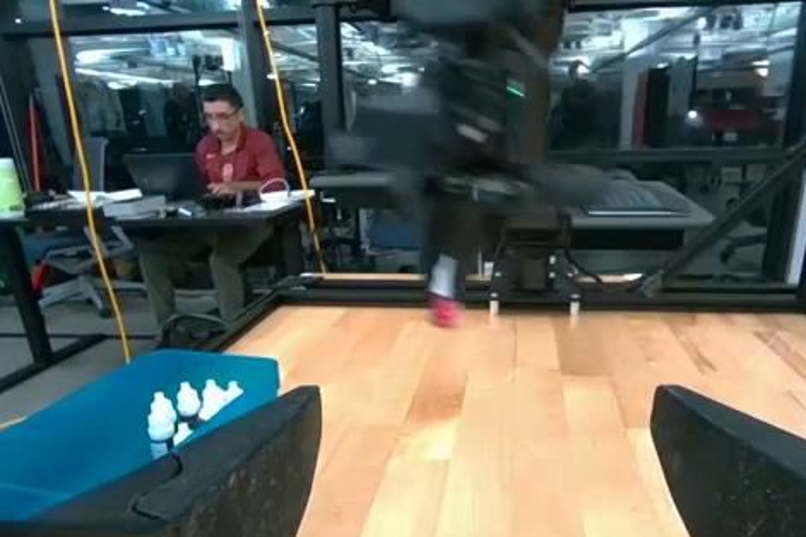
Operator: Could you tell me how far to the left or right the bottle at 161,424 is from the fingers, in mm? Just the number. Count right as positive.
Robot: -219
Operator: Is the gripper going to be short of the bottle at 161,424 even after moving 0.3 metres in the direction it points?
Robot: no
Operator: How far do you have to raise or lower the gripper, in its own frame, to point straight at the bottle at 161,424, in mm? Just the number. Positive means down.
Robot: 160
